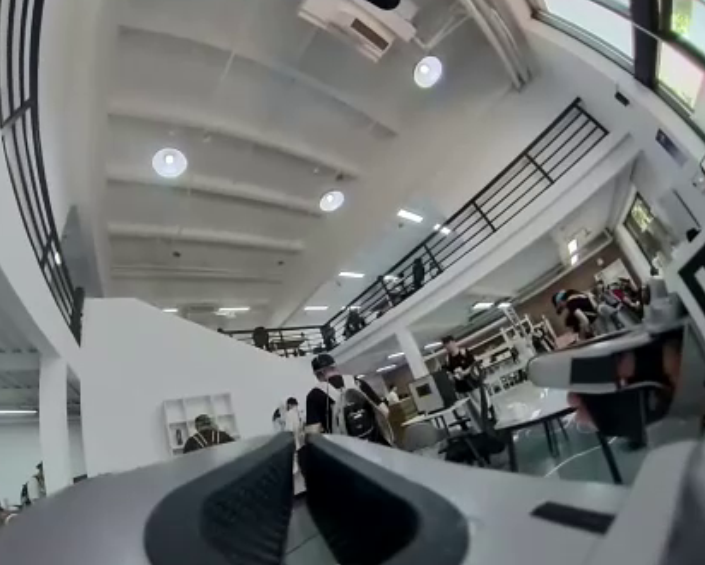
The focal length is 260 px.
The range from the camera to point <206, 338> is 3.96 m.
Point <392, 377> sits 9.81 m from the camera.
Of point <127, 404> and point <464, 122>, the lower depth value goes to point <127, 404>.
